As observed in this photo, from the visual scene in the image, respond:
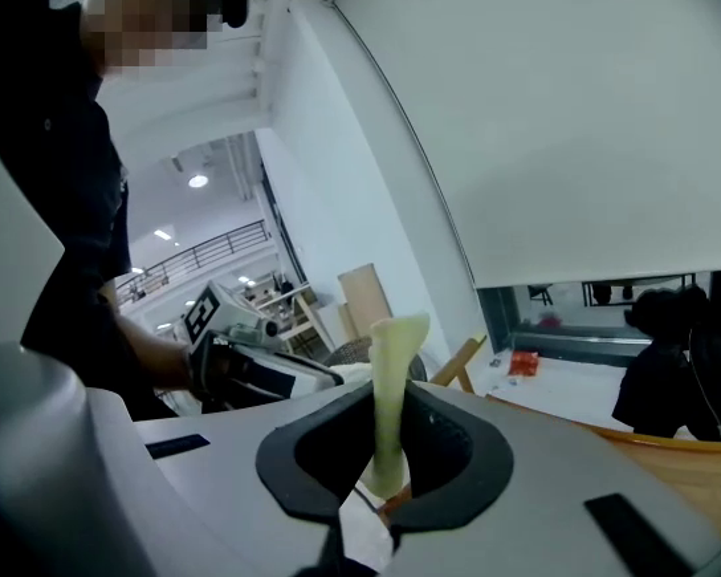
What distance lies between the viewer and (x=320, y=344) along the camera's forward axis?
2.406 metres

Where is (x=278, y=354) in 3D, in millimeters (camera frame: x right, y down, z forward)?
(-94, 75, 220)

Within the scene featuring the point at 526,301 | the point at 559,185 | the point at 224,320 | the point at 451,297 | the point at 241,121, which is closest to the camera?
the point at 224,320

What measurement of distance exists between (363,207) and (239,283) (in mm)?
6444

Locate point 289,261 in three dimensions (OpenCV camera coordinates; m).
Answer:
(-2.045, -0.751, 5.670)

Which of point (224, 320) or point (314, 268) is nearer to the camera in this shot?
point (224, 320)

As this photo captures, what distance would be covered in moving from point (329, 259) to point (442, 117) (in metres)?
1.221

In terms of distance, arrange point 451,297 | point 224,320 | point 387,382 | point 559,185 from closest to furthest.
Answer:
point 387,382 → point 224,320 → point 559,185 → point 451,297

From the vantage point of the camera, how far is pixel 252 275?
6120 millimetres

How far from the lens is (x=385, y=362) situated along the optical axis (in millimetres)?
97

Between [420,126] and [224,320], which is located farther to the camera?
[420,126]

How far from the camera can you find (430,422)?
7.2cm

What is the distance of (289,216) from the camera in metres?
2.312

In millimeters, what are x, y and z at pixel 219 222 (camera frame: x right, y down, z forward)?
(-4549, -2059, 5681)

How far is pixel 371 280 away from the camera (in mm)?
1024

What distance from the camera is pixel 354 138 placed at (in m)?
0.649

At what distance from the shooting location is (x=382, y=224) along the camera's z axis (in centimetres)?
73.6

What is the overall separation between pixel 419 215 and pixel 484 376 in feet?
2.301

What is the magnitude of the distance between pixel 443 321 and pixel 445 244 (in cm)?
28.3

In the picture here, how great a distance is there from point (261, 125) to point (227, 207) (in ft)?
17.946

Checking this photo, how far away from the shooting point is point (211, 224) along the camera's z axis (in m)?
5.593

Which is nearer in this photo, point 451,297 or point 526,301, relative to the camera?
point 451,297

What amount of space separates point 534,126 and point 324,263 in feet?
5.433
